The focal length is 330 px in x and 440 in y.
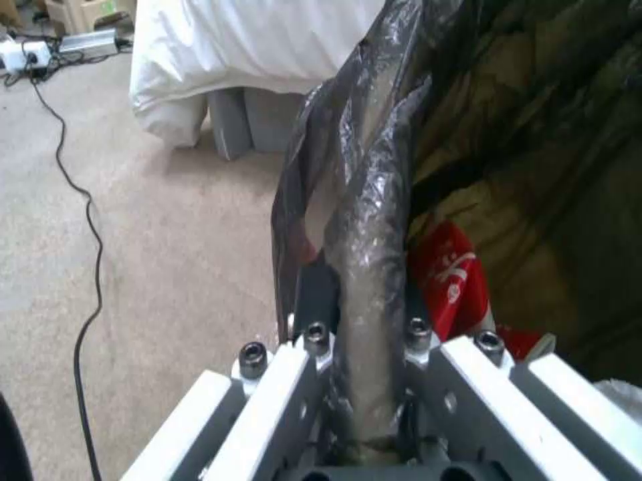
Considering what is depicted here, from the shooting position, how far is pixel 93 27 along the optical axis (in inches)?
64.70

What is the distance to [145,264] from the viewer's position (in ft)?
2.462

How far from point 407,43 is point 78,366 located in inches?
27.63

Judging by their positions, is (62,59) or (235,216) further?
(62,59)

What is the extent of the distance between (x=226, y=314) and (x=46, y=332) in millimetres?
354

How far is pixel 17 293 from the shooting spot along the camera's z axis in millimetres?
703

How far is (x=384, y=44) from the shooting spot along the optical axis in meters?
0.149

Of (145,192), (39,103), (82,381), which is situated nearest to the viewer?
(82,381)

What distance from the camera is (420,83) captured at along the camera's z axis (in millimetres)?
142

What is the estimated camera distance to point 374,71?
14.7cm

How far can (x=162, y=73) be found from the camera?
2.666 ft

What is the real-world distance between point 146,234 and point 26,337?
0.903 ft

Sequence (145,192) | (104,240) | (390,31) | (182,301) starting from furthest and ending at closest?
(145,192), (104,240), (182,301), (390,31)

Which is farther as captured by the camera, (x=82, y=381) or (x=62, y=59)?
(x=62, y=59)

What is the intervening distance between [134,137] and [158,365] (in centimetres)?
75.8

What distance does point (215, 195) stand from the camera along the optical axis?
2.959 ft

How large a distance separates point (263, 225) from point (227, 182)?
0.192 metres

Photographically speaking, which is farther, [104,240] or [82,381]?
[104,240]

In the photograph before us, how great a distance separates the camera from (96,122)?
3.887ft

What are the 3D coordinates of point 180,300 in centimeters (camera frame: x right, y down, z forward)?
(-29.4, 9.1, 68.4)

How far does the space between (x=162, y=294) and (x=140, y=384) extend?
0.528ft

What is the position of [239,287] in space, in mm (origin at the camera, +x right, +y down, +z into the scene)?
(-175, 72, 705)

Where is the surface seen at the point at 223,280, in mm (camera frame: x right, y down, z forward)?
(-215, 61, 719)
